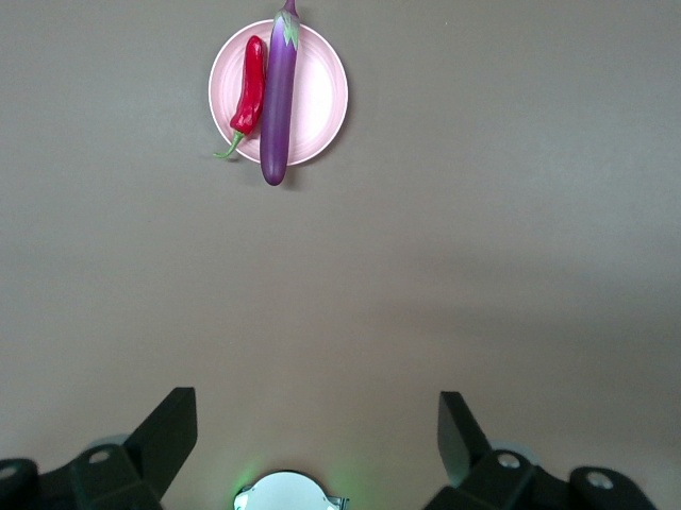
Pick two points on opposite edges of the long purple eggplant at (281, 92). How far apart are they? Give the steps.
True size ≈ 3.5 cm
Opposite edges: (265, 91), (292, 93)
Size in the image = sqrt((292 - 265)^2 + (93 - 91)^2) = 27 px
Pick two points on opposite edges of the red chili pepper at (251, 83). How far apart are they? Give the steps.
True size ≈ 15.9 cm
Opposite edges: (231, 153), (264, 43)
Size in the image = sqrt((264 - 231)^2 + (153 - 43)^2) = 115 px
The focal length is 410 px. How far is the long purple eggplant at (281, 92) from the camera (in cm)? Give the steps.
Depth = focal length * true size / size in the image = 410 * 3.5 / 27 = 53.1 cm
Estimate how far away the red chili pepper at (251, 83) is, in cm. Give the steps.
Depth = focal length * true size / size in the image = 410 * 15.9 / 115 = 56.7 cm
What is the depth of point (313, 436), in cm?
71.6
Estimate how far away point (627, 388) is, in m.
0.685
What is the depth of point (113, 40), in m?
0.595
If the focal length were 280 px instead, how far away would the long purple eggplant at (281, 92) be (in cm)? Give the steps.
Depth = focal length * true size / size in the image = 280 * 3.5 / 27 = 36.3 cm
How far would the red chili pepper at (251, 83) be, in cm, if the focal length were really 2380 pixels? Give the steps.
Depth = focal length * true size / size in the image = 2380 * 15.9 / 115 = 329.1 cm
